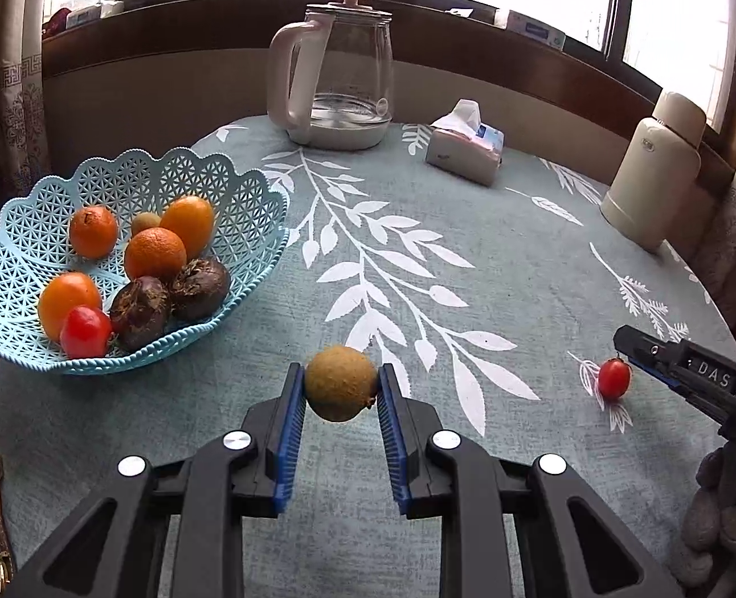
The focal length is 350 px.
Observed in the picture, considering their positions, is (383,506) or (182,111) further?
(182,111)

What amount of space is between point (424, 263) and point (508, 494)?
221 mm

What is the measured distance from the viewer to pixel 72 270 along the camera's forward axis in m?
0.187

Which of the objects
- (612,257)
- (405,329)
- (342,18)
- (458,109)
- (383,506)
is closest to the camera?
(383,506)

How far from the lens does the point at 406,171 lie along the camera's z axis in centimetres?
38.4

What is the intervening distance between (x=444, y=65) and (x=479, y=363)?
567 mm

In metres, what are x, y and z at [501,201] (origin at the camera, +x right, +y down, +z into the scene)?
(0.157, -0.112, 0.379)

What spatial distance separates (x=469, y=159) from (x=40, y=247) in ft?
1.499

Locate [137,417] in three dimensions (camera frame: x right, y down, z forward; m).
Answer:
(-0.112, 0.060, 0.138)

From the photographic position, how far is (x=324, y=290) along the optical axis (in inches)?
9.23

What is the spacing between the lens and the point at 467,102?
1.493 ft

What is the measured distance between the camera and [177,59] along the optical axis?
1.636ft

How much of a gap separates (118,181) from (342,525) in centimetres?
29.2

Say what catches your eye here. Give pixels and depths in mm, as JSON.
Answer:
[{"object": "round brown-green kiwi", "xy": [341, 383], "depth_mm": 107}]

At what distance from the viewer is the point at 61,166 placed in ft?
1.999

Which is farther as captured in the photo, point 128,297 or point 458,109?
point 458,109

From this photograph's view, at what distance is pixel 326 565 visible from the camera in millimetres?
114

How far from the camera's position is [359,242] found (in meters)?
0.278
